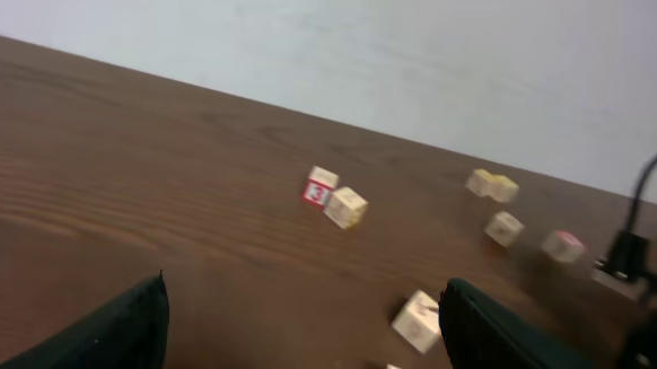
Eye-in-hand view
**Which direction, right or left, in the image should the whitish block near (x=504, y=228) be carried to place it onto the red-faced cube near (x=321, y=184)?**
left

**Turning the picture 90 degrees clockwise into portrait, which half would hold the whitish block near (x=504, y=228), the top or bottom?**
bottom

